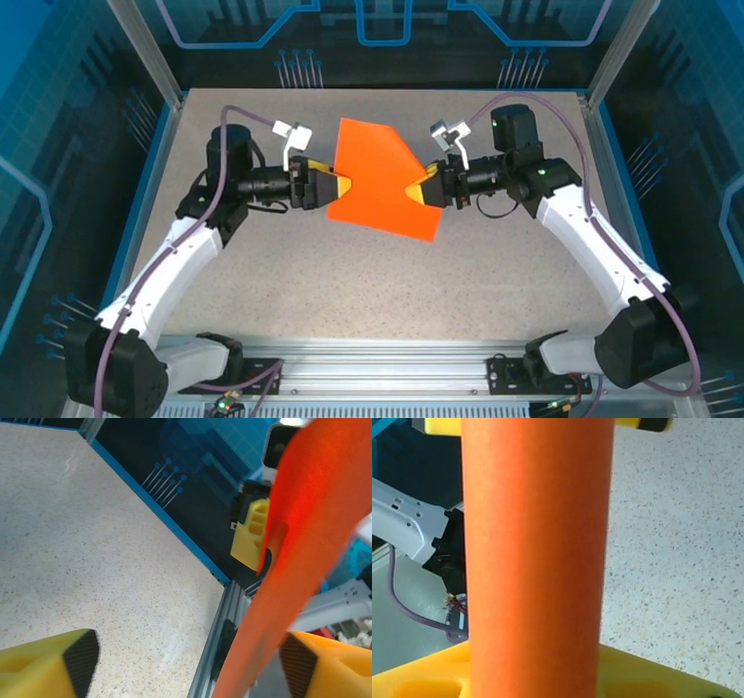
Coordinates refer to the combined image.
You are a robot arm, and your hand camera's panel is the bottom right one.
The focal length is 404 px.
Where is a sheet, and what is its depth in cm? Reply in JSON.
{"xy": [537, 460], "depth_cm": 4.3}
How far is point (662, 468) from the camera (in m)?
0.58
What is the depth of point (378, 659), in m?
0.70
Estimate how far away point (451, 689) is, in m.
0.07
